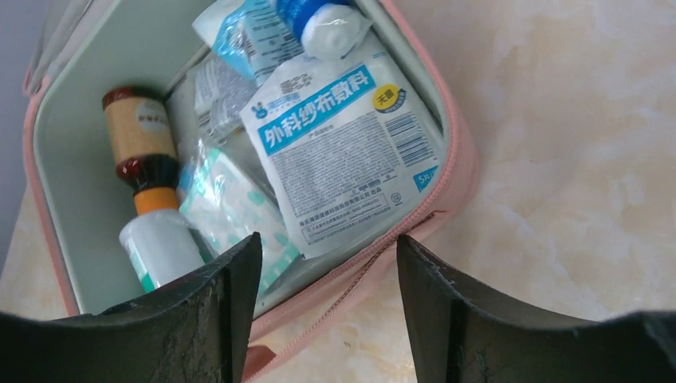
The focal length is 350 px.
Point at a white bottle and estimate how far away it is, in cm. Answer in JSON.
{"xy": [155, 237], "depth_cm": 24.0}
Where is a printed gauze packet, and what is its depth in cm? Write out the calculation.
Pixel: (341, 125)
Edge pixels: (266, 173), (425, 108)
Size in pixels = sqrt((425 - 266)^2 + (173 - 108)^2) = 172 px
Real size: about 9.2 cm
Depth = focal length * real size / size in pixels = 350 * 9.2 / 172 = 18.7 cm
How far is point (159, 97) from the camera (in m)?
0.285
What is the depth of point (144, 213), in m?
0.249
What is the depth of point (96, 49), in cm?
23.3
